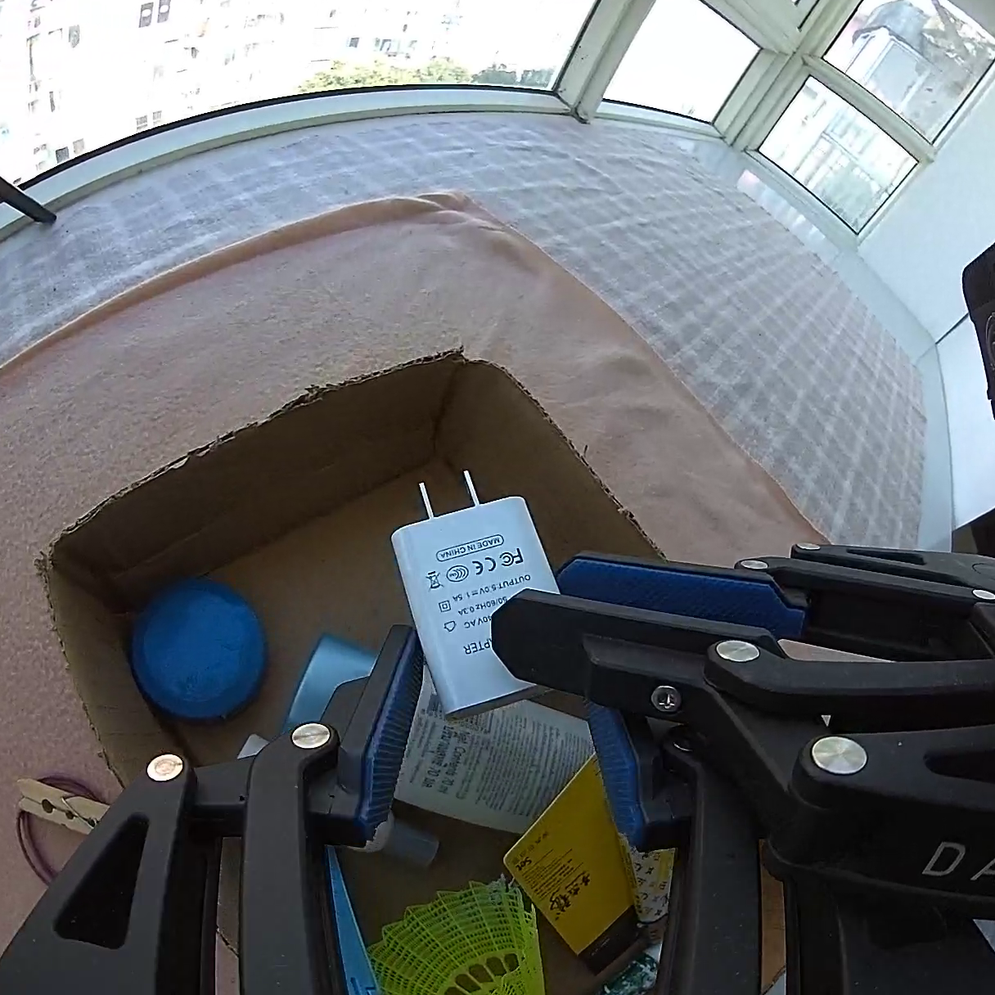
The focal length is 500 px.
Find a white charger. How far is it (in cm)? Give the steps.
Position in the image: (467, 560)
Endpoints: (411, 610), (549, 566)
Size in pixels = √((549 − 411)² + (610 − 566)²) = 145 px
Actual size ≈ 3.3 cm
Distance = focal length × actual size ÷ size in pixels = 500 × 3.3 ÷ 145 = 11.4 cm
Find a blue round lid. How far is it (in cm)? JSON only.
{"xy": [200, 641], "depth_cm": 14.3}
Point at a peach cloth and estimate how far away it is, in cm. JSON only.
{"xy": [186, 379], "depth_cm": 20.7}
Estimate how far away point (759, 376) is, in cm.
37.4
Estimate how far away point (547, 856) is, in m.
0.131
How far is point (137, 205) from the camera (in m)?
0.256
